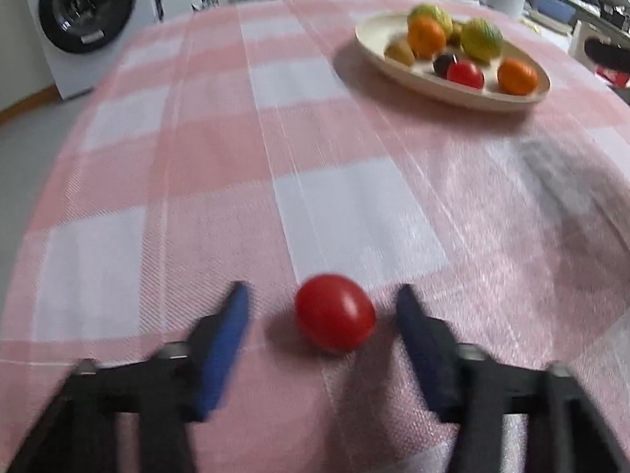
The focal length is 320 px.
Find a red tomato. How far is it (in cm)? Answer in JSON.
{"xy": [333, 310], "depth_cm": 10.2}
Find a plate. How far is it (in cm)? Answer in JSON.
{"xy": [374, 34], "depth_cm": 28.9}
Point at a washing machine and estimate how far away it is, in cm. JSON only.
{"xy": [80, 13], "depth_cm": 94.9}
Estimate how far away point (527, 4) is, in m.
1.055
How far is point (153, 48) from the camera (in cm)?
32.2
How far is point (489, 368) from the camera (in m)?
0.065
